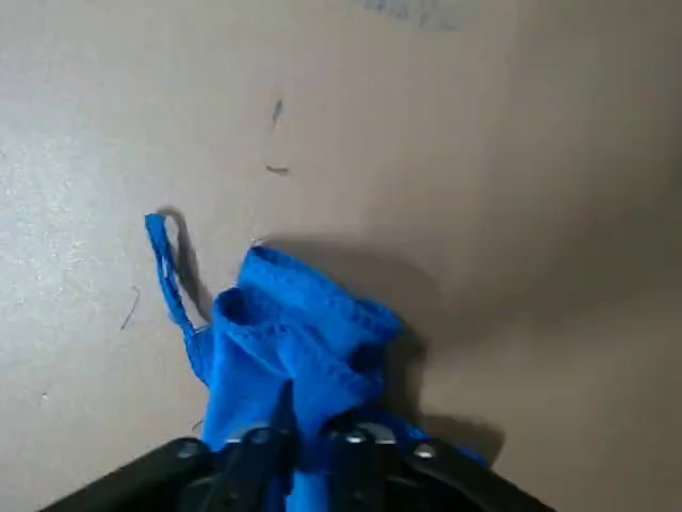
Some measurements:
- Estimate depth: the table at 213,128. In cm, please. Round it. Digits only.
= 14
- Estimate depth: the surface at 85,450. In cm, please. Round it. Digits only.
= 18
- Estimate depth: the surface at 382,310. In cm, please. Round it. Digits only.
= 14
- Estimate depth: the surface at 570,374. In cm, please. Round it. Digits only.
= 17
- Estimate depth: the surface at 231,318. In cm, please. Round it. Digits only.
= 13
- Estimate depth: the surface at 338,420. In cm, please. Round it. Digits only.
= 12
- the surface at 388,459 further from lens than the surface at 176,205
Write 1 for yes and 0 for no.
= 0
